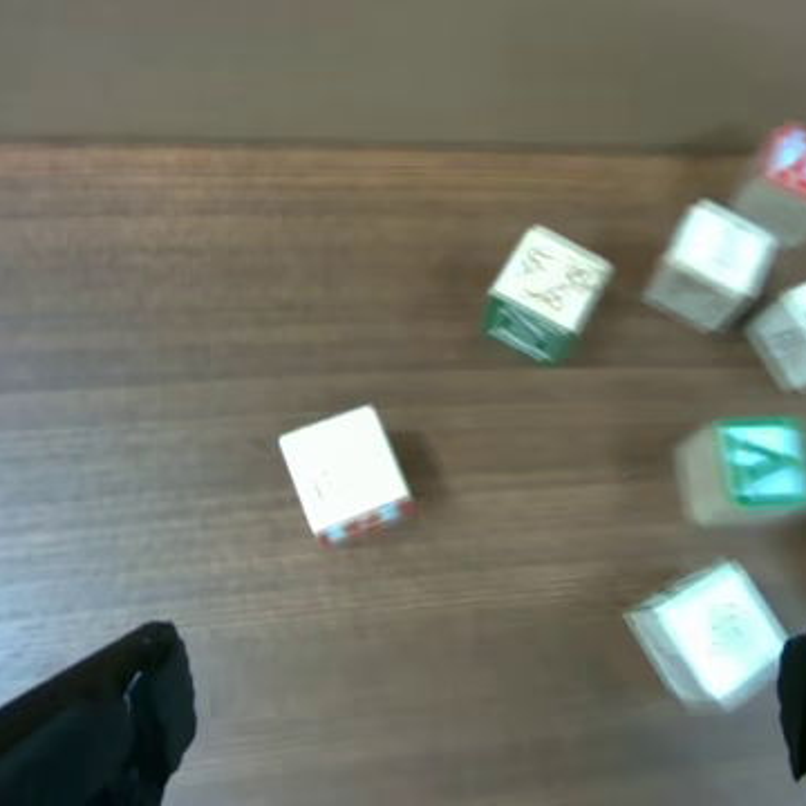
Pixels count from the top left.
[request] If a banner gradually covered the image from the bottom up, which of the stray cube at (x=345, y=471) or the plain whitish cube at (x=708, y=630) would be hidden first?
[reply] the plain whitish cube
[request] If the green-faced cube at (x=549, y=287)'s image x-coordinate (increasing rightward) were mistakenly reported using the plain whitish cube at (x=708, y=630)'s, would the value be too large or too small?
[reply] too large
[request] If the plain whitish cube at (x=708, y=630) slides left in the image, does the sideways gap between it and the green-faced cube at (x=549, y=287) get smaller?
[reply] yes
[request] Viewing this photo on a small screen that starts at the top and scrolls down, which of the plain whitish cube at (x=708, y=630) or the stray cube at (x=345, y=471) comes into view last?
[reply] the plain whitish cube
